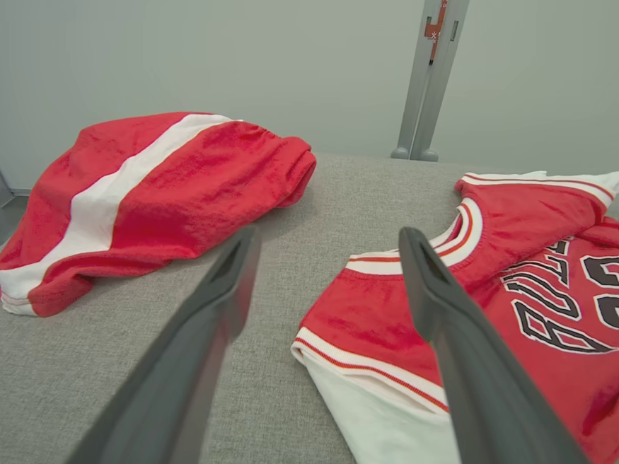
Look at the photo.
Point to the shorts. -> (x=185, y=188)
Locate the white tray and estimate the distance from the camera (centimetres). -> I can't find the white tray in this picture.
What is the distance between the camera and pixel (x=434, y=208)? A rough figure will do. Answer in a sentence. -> The camera is separated from pixel (x=434, y=208) by 35 centimetres.
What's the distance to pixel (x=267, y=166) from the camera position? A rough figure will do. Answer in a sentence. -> From the viewpoint of this photo, pixel (x=267, y=166) is 30 centimetres away.
